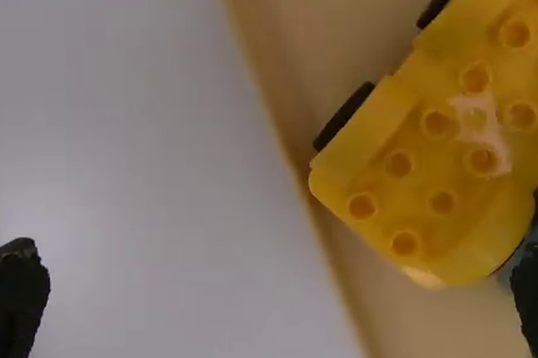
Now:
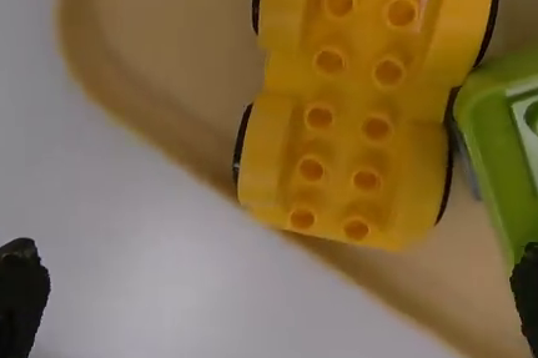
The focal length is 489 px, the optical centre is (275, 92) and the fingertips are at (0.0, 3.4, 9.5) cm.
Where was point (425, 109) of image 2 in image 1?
[532, 167]
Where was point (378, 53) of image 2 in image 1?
[524, 94]
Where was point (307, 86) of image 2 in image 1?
[441, 91]
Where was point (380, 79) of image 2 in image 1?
[512, 117]
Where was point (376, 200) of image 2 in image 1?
[441, 226]
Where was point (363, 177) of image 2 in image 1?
[443, 198]
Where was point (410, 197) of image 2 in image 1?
[475, 241]
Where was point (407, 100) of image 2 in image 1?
[525, 149]
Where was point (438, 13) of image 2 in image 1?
out of view
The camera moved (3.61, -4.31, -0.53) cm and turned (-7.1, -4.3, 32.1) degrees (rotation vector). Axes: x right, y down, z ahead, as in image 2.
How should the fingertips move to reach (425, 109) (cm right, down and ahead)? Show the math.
Match in image 1: (532, 167)
Lens distortion: small
Corrected for the turn = (532, 167) rotated by (7.1, 4.3, -32.1) degrees = (565, -55)
Parallax in y = -55 − 109 = -164 px
Pixels from centre = -55 − 92 = -147 px
Depth = (focal length × move down − pixels from centre × move ahead) ÷ parallax = (489 × (-4.31) − (-147) × (-0.53)) ÷ (-164) = (-2107.59 − 77.91) ÷ (-164) = -2185.5 ÷ (-164) = 13.3 cm
Right of the camera = (x − centre x) × depth ÷ focal length = (425 − 275) × 13.3 ÷ 489 = 4.1 cm
Down from the camera = (y − centre y) × depth ÷ focal length = (109 − 92) × 13.3 ÷ 489 = 0.5 cm
Offset = (right, down, depth) − fingertips = (4.1, 0.5, 13.3) − (0.0, 3.4, 9.5) = (4.1, -2.9, 3.8) cm
Between the fingers? no
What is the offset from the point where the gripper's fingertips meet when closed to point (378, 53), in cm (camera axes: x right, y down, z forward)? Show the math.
Match in image 1: (524, 94)
Lens distortion: small
Corrected for the turn = (524, 94) rotated by (7.1, 4.3, -32.1) degrees = (520, -118)
Parallax in y = -118 − 53 = -171 px
Pixels from centre = -118 − 92 = -210 px
Depth = (focal length × move down − pixels from centre × move ahead) ÷ parallax = (489 × (-4.31) − (-210) × (-0.53)) ÷ (-171) = (-2107.59 − 111.3) ÷ (-171) = -2218.89 ÷ (-171) = 13.0 cm
Right of the camera = (x − centre x) × depth ÷ focal length = (378 − 275) × 13.0 ÷ 489 = 2.7 cm
Down from the camera = (y − centre y) × depth ÷ focal length = (53 − 92) × 13.0 ÷ 489 = -1.0 cm
Offset = (right, down, depth) − fingertips = (2.7, -1.0, 13.0) − (0.0, 3.4, 9.5) = (2.7, -4.4, 3.5) cm
Between the fingers? no
